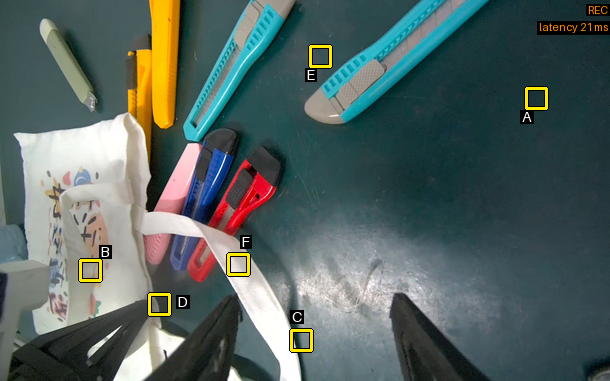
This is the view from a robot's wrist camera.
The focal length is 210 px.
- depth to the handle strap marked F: 17.9 cm
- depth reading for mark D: 26.7 cm
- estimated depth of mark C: 19.0 cm
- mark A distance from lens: 12.5 cm
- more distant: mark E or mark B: Mark B
